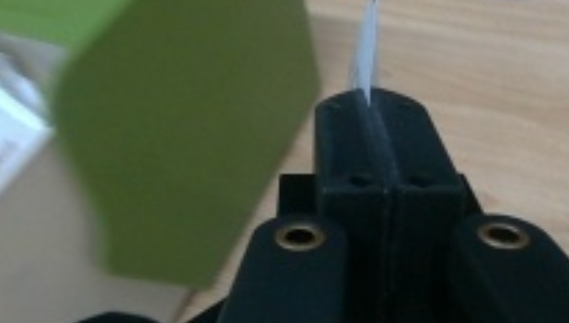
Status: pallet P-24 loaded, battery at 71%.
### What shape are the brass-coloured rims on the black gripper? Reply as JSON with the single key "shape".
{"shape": "round"}

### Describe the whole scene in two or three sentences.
A black gripper with brass-coloured rims points into the scene, with a thin, pale, flat item at the tip of its closed jaws. To the left is a large green object with angled edges, and a white item is partly visible at the left edge. The light surface on the right has a wood grain.

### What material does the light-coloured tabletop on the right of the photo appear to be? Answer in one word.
Wood

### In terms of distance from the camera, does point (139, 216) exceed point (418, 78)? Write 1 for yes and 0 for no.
0

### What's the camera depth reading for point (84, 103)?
158 millimetres.

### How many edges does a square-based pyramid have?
Eight edges

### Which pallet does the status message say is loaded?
Pallet P-24

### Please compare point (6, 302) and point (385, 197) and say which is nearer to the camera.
Point (385, 197).

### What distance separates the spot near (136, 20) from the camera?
169 millimetres.

